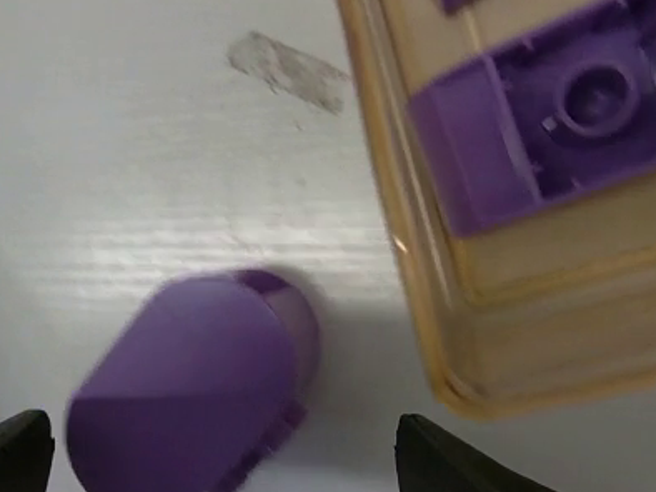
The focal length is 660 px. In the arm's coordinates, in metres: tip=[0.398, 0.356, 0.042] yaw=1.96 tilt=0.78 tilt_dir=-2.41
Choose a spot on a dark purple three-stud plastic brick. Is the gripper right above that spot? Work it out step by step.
Dark purple three-stud plastic brick: at (648, 75)
Where the gripper would land: (220, 429)
Error right in the picture: about 0.080 m
Error up in the picture: about 0.072 m
Picture right, in the arm's axes = (cos(yaw), sin(yaw)) = (cos(1.96), sin(1.96)) = (-0.379, 0.925)
Picture up, in the arm's axes = (-sin(yaw), cos(yaw)) = (-0.925, -0.379)
Move = error right * picture right + error up * picture up = 0.080 * (-0.379, 0.925) + 0.072 * (-0.925, -0.379) = (-0.097, 0.047) m
Goal = tip + move = (0.398, 0.356) + (-0.097, 0.047) = (0.301, 0.403) m
Distance to move = sqrt((-0.097)^2 + 0.047^2) = 0.108 m
Lined up (within 0.02 m)? 0.108 >= 0.02, so no
